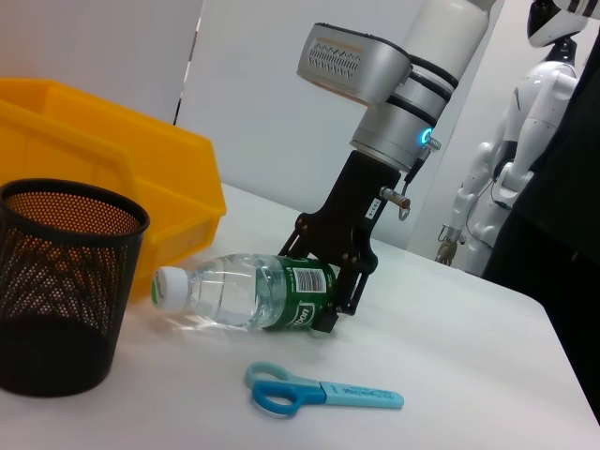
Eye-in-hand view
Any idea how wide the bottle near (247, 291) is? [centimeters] 5.7
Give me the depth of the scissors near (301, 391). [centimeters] 39.6
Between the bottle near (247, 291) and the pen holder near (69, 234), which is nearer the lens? pen holder
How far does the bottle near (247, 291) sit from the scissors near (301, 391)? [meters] 0.086
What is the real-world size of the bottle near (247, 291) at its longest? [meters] 0.148
